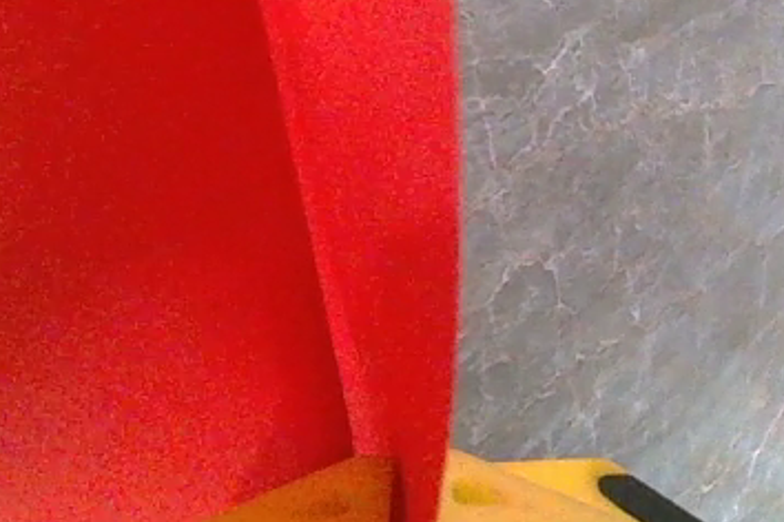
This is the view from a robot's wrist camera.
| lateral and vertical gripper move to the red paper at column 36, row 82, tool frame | 42 mm left; 39 mm up |
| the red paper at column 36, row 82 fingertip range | 61 mm |
